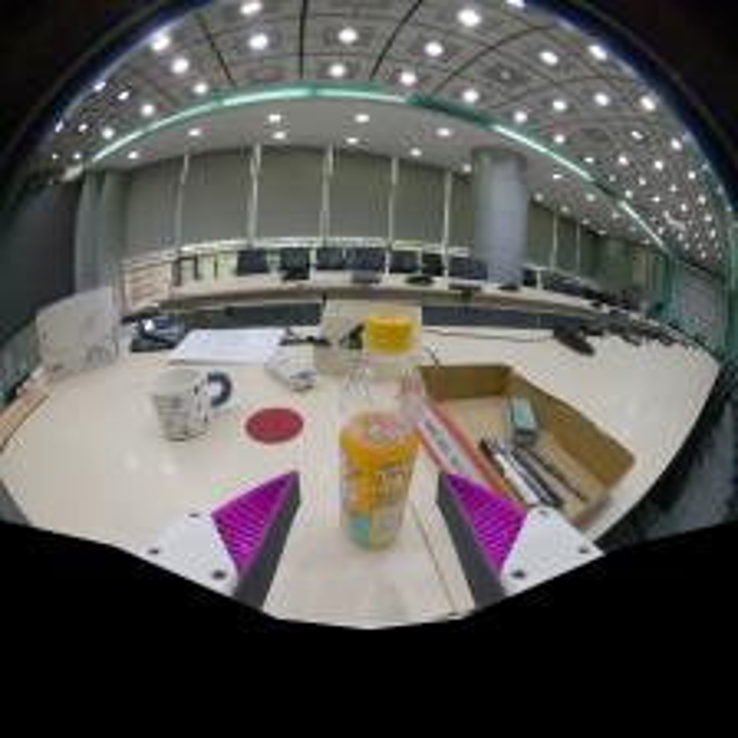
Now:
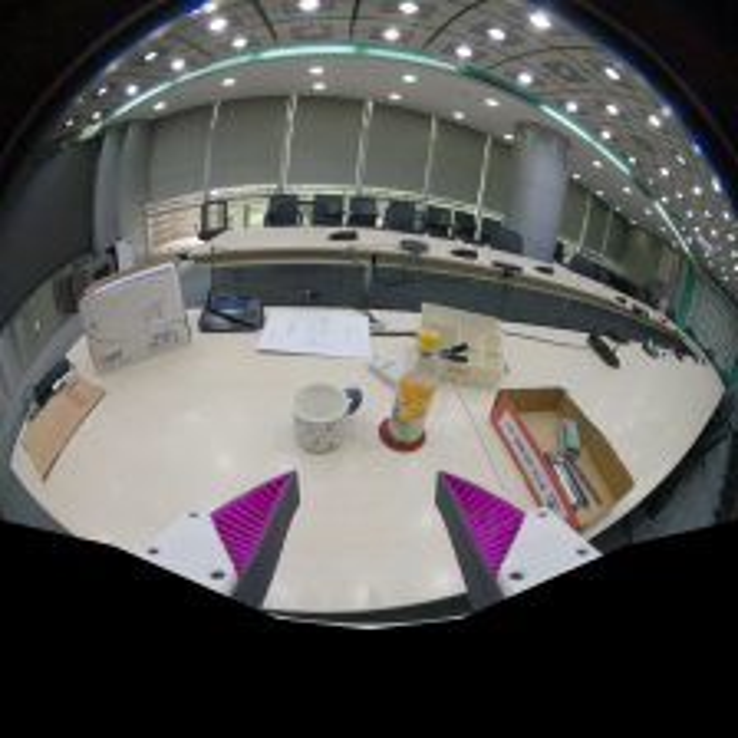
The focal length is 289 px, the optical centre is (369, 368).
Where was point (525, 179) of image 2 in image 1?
[485, 206]
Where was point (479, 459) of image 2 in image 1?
hidden
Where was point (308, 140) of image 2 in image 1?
[272, 192]
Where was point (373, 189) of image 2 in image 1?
[339, 239]
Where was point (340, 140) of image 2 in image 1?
[304, 190]
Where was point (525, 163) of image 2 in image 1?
[483, 189]
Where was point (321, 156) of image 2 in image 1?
[286, 208]
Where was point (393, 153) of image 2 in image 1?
[356, 200]
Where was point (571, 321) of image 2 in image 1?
hidden
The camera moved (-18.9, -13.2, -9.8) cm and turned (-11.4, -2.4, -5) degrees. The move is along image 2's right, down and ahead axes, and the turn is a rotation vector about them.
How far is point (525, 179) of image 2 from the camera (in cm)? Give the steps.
Match in image 1: (485, 206)
Lens distortion: too large to triangulate
Depth ≈ 318.7 cm
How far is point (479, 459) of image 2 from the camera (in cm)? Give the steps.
Match in image 1: hidden, so can't triangulate
Depth ≈ 48.8 cm
